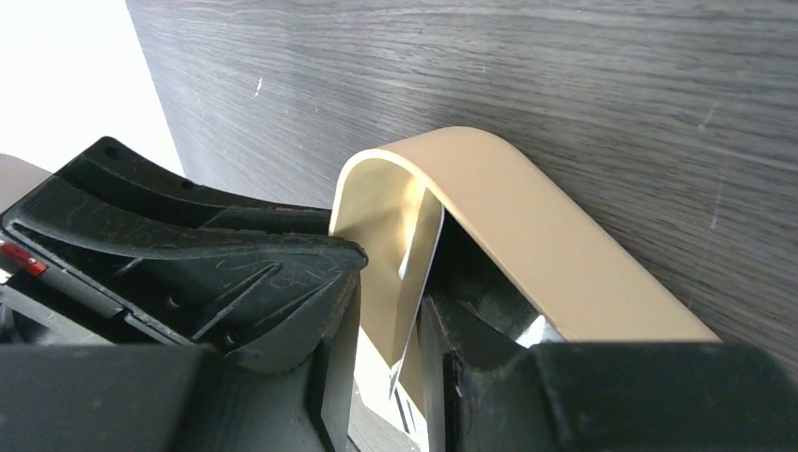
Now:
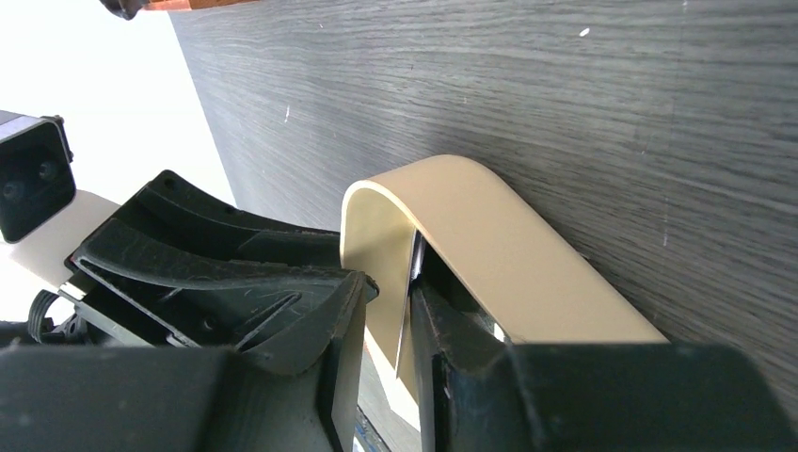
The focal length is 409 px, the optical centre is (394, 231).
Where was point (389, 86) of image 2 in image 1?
[389, 53]
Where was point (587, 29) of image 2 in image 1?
out of view
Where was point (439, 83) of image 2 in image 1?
[454, 49]
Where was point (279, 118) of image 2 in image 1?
[247, 91]
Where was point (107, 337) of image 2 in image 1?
[42, 329]
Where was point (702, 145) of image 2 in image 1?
[777, 116]
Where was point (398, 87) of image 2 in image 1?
[401, 54]
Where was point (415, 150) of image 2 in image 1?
[415, 125]
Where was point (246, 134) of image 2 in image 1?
[205, 110]
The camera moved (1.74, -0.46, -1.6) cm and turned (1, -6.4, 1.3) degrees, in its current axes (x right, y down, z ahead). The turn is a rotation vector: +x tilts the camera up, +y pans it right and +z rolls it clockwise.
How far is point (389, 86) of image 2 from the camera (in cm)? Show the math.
Match in image 1: (389, 53)
Lens distortion: small
With the camera's turn undone = (389, 53) rotated by (-1, 6.4, -1.3) degrees = (431, 60)
Shift in x = 431 - 389 = 42 px
Pixels from centre = 431 - 394 = 37 px
Depth = (focal length * move right - pixels from centre * move ahead) / shift = (409 * 1.74 - 37 * (-1.6)) / 42 = (711.66 - (-59.2)) / 42 = 770.86 / 42 = 18.4 cm
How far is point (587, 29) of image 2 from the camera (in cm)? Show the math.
Match in image 1: out of view, so can't triangulate
Depth ≈ 9.9 cm
